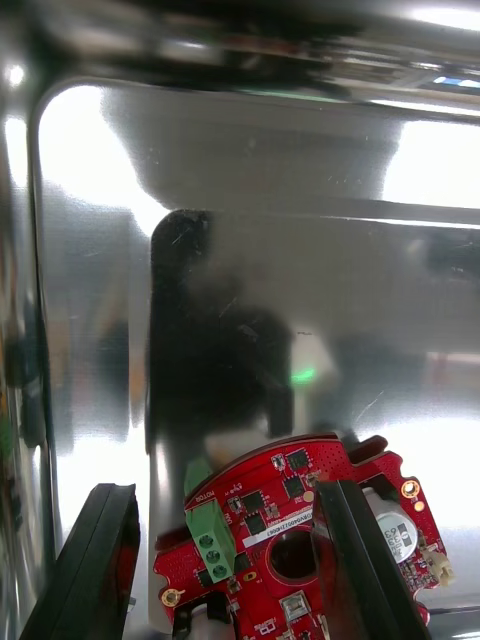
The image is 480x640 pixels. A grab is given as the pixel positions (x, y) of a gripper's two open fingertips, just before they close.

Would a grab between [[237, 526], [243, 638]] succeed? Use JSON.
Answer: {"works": false, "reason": "finger_hits_object"}

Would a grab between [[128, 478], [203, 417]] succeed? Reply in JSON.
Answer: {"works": false, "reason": "misses"}

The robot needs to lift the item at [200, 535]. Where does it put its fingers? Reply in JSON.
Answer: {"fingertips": [[167, 556], [260, 508]]}

